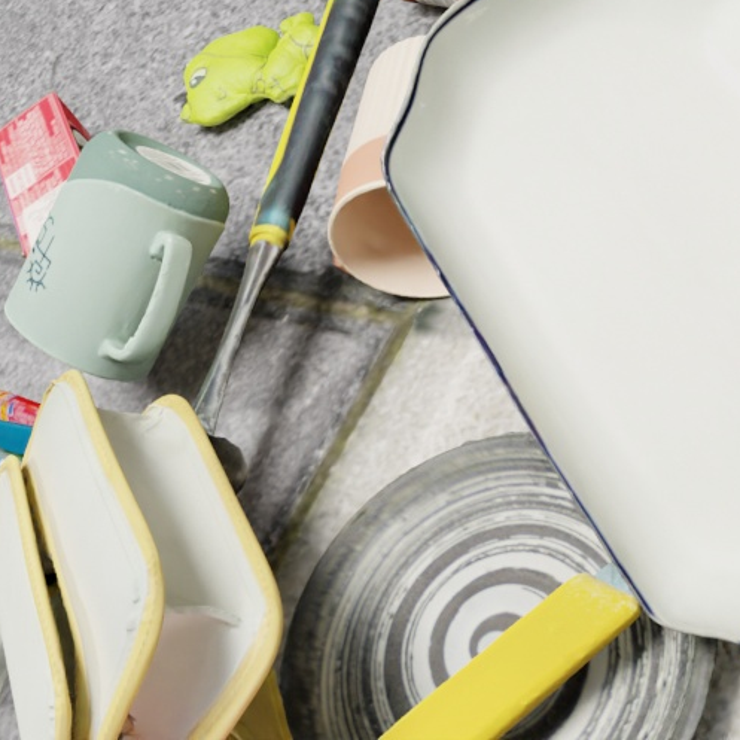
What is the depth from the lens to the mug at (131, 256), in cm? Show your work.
Opposite edges: (173, 148), (63, 361)
Actual size across the view ≈ 11.9 cm
Apparent size = √((173 − 63)² + (361 − 148)²) = 240 px
Focal length ≈ 1370 px
Distance from the camera = focal length × actual size ÷ apparent size = 1370 × 11.9 ÷ 240 = 67.9 cm
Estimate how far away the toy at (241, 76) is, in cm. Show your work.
Opposite edges: (183, 83), (319, 38)
Actual size across the view ≈ 9.0 cm
Apparent size = √((319 − 183)² + (83 − 38)²) = 143 px
Distance from the camera = focal length × actual size ÷ apparent size = 1370 × 9.0 ÷ 143 = 86.2 cm
